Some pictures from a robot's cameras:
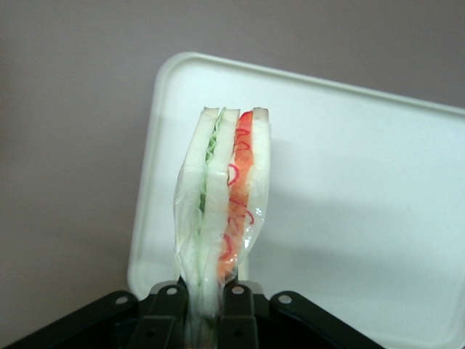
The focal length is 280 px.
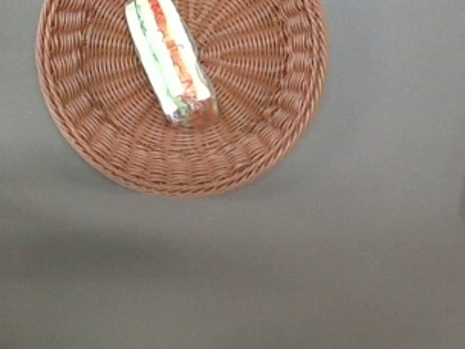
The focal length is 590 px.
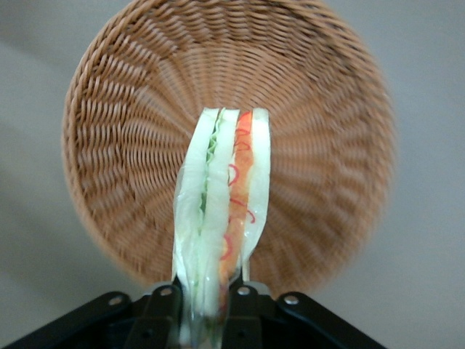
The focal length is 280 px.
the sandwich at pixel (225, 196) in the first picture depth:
0.14 meters.
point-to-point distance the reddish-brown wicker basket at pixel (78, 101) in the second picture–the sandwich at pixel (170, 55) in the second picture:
0.13 meters.
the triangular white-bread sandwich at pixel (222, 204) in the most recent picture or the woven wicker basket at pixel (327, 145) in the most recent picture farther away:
The woven wicker basket.
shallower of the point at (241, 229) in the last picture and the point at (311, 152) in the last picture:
The point at (241, 229) in the last picture.
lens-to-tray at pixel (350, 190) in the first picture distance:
0.30 meters.
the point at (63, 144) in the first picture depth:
0.29 meters.
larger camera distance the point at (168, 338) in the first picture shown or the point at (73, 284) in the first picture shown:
The point at (73, 284) in the first picture shown.
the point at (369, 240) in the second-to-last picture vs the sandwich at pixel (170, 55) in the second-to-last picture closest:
The sandwich at pixel (170, 55) in the second-to-last picture.
